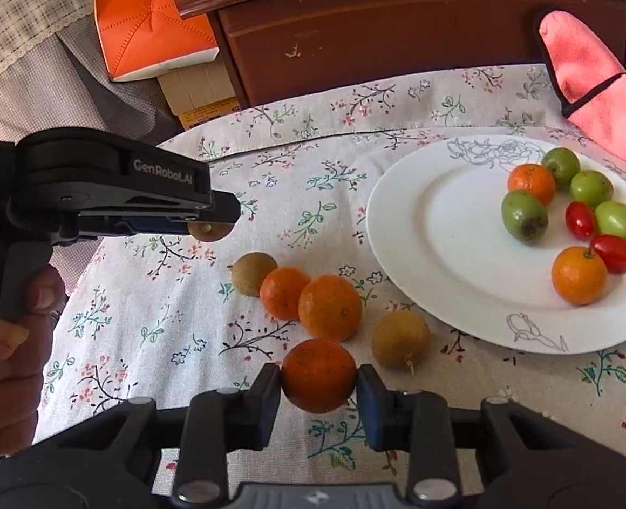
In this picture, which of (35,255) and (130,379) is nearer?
(35,255)

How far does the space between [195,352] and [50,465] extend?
7.02 inches

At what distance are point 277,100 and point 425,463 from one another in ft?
1.319

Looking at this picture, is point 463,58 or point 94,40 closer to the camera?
point 463,58

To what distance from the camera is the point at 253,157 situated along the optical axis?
386 mm

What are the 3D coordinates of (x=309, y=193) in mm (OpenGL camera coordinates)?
(-3, 47, -308)

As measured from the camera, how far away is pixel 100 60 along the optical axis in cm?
45.5

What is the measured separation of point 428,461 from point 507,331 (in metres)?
0.129

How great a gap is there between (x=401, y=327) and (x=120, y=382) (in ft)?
0.571

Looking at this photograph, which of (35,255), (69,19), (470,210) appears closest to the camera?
(35,255)

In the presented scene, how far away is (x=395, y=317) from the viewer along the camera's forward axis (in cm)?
18.4

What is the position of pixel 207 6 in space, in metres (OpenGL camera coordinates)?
(-0.100, 0.237, -0.321)

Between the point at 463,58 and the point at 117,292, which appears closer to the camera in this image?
the point at 117,292

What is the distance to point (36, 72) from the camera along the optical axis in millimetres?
413

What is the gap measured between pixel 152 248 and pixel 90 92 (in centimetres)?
32.6

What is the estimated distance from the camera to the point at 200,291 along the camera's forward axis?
265 millimetres

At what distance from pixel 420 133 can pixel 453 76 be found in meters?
0.067

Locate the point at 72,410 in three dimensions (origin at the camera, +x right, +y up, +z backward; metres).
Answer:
(-0.158, -0.099, -0.215)

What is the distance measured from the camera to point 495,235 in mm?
232

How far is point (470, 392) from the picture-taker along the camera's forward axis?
16.8cm

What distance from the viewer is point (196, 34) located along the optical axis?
0.431 m

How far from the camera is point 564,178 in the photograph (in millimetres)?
235

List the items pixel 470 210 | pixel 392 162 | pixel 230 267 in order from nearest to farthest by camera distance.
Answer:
pixel 470 210, pixel 230 267, pixel 392 162
